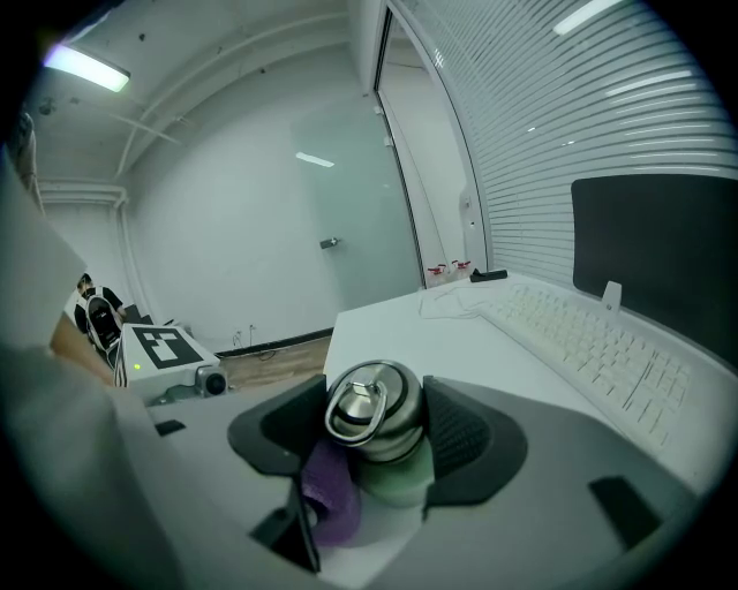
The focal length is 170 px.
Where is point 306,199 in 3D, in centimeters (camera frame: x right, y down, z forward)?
(-64.5, -89.9, 150.8)

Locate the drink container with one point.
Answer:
(398, 478)

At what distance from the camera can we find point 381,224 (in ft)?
5.176

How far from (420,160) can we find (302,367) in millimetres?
2463

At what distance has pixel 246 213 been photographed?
150.3cm

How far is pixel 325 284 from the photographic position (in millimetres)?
1780

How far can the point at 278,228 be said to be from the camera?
1.584 metres

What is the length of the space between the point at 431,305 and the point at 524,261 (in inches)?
14.41

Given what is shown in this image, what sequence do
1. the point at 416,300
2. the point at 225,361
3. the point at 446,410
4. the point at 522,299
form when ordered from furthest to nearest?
1. the point at 225,361
2. the point at 416,300
3. the point at 522,299
4. the point at 446,410

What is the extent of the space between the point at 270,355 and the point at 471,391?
2.348 m

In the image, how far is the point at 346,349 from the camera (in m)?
0.355

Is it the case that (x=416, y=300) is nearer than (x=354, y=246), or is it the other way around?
(x=416, y=300)

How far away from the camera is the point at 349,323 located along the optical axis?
0.476 metres

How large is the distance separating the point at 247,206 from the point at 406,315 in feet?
6.532

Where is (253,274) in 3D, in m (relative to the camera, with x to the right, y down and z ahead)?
(-1.325, -0.202, 1.704)

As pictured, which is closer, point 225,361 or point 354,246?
point 354,246

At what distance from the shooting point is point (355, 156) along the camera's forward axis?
4.464 feet

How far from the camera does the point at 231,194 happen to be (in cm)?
141.7
